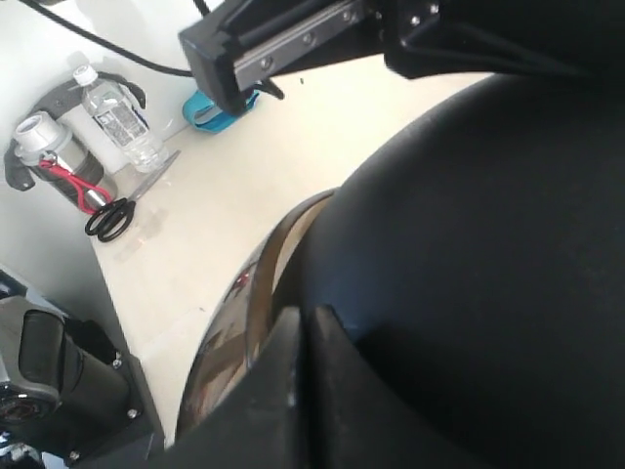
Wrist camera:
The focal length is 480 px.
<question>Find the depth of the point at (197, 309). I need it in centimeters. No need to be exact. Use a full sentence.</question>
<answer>The point at (197, 309) is at a depth of 70 cm.</answer>
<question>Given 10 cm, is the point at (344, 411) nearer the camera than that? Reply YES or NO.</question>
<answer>YES</answer>
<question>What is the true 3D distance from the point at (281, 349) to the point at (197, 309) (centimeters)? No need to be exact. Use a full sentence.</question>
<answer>In the real scene, the point at (281, 349) and the point at (197, 309) are separated by 63 cm, point to point.</answer>
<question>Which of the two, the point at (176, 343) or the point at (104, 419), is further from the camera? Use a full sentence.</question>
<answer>Between the point at (176, 343) and the point at (104, 419), the greater distance from the camera belongs to the point at (176, 343).</answer>
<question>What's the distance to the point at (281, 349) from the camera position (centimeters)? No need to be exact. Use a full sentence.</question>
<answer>The z-distance from the camera to the point at (281, 349) is 9 cm.</answer>
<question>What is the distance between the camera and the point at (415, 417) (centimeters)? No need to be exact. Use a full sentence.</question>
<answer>The camera sees the point at (415, 417) at a depth of 7 cm.</answer>
